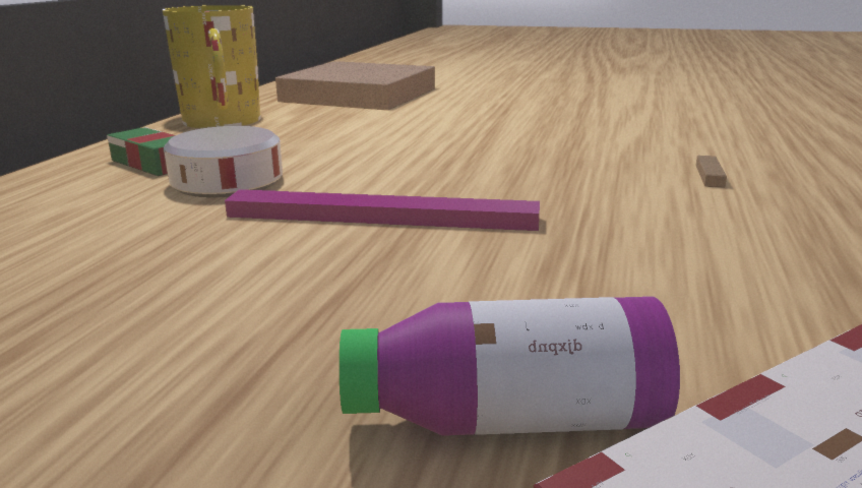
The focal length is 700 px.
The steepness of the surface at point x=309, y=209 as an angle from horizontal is 89 degrees.
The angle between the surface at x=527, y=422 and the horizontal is 68 degrees.
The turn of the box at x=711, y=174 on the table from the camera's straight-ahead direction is 13 degrees.
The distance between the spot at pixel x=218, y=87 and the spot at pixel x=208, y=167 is 194 millimetres.
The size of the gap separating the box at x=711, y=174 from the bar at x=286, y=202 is 146 millimetres.
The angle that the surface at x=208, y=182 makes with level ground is 90 degrees.
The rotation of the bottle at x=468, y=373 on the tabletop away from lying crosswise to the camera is 3 degrees.
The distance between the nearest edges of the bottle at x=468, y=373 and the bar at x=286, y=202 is 168 millimetres.
